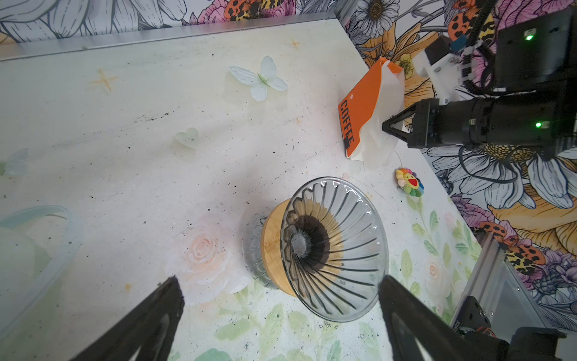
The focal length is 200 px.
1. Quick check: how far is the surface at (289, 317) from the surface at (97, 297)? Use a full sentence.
The segment joining the surface at (289, 317) and the surface at (97, 297) has a length of 23.8 centimeters.
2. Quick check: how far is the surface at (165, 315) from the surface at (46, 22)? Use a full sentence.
The segment joining the surface at (165, 315) and the surface at (46, 22) has a length of 42.7 centimeters.
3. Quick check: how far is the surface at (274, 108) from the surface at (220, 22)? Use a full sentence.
The segment joining the surface at (274, 108) and the surface at (220, 22) has a length of 21.0 centimeters.
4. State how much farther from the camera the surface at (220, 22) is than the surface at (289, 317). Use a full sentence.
With the surface at (289, 317) set to zero depth, the surface at (220, 22) sits at 12.8 centimeters.
